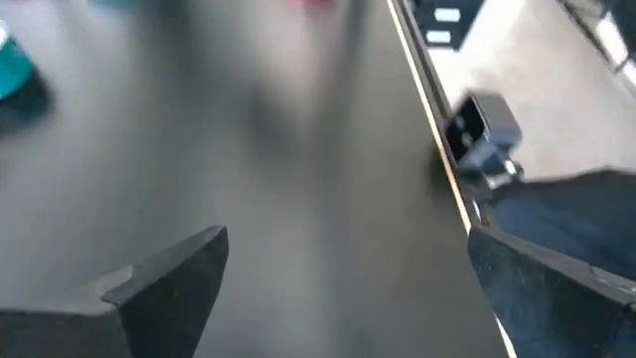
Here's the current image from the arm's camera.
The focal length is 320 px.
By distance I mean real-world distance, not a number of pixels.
point 371,183 ↔ point 438,276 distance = 0.080 metres
est. distance point 326,219 to point 532,144 = 1.529 metres
depth reading for point 86,258 = 0.195 metres
camera range to point 371,183 = 0.243 metres
less depth (point 217,136 vs point 532,144) = point 217,136
which nearer point 200,87 or point 326,219 = point 326,219
viewer distance to point 438,276 = 0.209 metres
